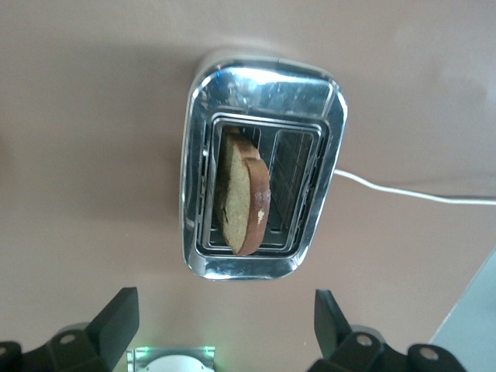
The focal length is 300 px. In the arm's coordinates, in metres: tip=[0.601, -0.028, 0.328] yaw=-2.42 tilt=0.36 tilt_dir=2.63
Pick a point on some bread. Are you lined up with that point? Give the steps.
Bread: pixel (242, 201)
Where the gripper would land: (218, 178)
Error right in the picture: about 0.020 m
Error up in the picture: about -0.007 m
Picture right, in the arm's axes = (cos(yaw), sin(yaw)) = (cos(-2.42), sin(-2.42)) = (-0.751, -0.661)
Picture up, in the arm's axes = (-sin(yaw), cos(yaw)) = (0.661, -0.751)
Move = error right * picture right + error up * picture up = 0.020 * (-0.751, -0.661) + (-0.007) * (0.661, -0.751) = (-0.020, -0.008) m
Target = tip + move = (0.601, -0.028) + (-0.020, -0.008) = (0.581, -0.036) m
Distance to move = sqrt((-0.020)^2 + (-0.008)^2) = 0.022 m
Lined up (within 0.02 m)? 0.022 >= 0.02, so no
